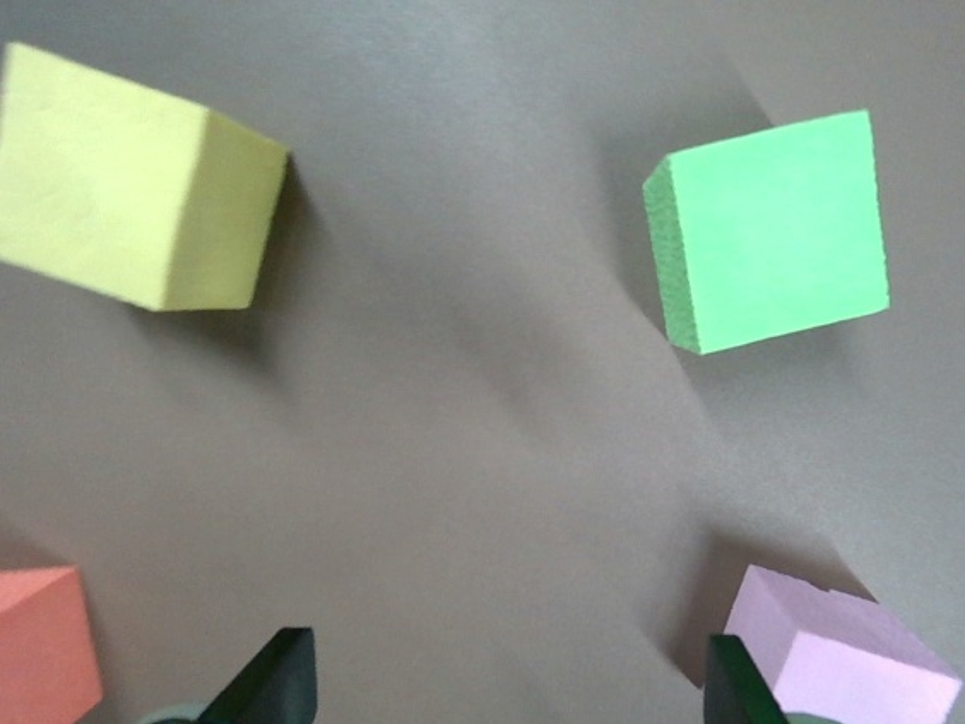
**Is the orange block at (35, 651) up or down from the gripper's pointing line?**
The gripper should go down.

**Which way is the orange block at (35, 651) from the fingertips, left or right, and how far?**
It's 19 centimeters left.

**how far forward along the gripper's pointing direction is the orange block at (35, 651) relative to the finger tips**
It's 9 centimeters.

